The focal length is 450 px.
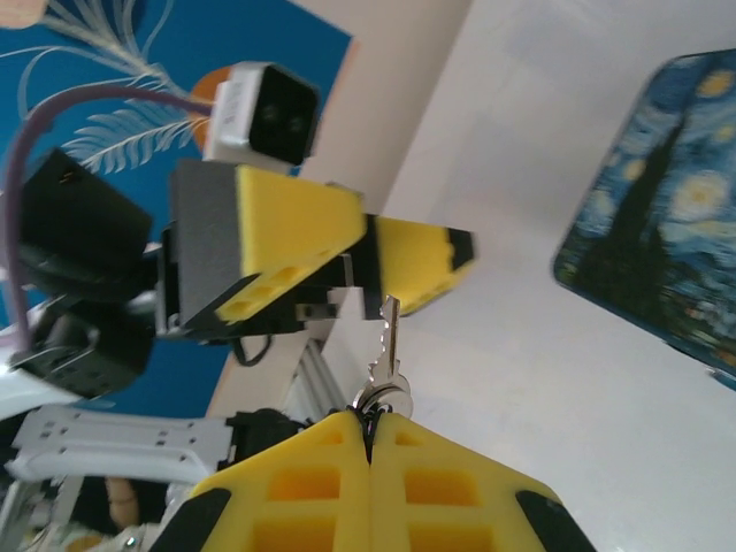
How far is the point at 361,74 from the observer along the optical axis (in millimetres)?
720

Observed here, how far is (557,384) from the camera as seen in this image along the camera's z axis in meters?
0.317

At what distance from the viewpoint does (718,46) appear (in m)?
0.289

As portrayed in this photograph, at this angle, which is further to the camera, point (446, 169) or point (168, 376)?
point (168, 376)

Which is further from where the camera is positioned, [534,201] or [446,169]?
[446,169]

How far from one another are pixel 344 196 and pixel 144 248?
0.147 metres

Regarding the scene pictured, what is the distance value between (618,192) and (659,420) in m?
0.129

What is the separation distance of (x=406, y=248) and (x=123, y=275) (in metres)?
0.149

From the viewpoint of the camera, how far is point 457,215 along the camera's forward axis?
0.509 meters

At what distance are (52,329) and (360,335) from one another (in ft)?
1.335

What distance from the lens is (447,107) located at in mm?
621

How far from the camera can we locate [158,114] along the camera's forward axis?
649mm

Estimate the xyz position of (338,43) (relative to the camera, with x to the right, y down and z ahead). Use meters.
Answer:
(-0.042, -0.362, 0.698)

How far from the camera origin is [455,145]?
1.855 ft

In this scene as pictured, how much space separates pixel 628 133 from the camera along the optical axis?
9.35 inches

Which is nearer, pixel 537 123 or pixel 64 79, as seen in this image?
pixel 537 123

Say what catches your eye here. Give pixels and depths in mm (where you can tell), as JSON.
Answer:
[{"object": "box", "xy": [661, 248], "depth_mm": 200}, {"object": "small silvery key", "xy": [388, 339]}]

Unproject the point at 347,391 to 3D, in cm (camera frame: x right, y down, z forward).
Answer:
(-2.4, 15.7, 61.6)
